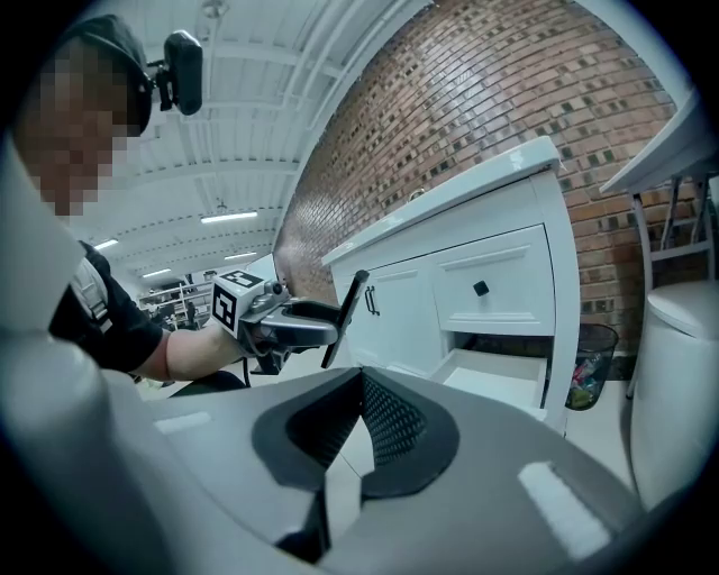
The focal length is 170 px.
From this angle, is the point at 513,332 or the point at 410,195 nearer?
the point at 513,332

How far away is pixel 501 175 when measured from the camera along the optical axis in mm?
230

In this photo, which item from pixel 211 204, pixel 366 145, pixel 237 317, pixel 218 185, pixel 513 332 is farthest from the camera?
pixel 211 204

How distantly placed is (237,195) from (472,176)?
4265 mm

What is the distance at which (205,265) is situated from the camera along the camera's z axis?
4.364 meters

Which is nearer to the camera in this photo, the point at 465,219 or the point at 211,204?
the point at 465,219

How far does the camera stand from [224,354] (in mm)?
220

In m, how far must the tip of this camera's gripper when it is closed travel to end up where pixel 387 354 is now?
0.652

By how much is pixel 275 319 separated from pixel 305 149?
316.8 centimetres

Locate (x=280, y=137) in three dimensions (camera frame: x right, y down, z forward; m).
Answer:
(-1.224, -2.247, 1.939)

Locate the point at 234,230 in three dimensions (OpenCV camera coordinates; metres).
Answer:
(-3.437, -1.493, 3.860)

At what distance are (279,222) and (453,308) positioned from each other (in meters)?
4.719

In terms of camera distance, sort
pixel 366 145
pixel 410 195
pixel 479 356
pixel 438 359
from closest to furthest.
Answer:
pixel 479 356 < pixel 438 359 < pixel 410 195 < pixel 366 145

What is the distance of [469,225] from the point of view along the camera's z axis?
341mm

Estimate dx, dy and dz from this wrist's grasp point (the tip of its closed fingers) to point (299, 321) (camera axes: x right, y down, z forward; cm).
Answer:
(-6.8, -0.9, 9.0)

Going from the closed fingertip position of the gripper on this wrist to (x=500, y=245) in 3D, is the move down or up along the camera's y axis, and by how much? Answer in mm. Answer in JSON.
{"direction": "up", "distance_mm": 137}

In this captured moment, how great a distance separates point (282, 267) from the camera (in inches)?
170.73

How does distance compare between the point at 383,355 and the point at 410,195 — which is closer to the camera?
the point at 383,355

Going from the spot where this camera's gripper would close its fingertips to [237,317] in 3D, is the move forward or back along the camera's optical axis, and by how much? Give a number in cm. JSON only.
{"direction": "forward", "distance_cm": 7.7}

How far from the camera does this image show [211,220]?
3145 mm

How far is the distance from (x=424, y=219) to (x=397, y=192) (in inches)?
29.66

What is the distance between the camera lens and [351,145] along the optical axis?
1.311 meters

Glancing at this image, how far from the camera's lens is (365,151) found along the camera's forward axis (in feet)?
3.868

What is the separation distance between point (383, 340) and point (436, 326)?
0.284 m

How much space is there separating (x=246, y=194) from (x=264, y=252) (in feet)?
7.245

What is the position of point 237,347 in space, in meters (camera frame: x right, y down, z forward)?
(-0.192, 0.096, 0.221)

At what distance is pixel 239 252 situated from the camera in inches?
180.37
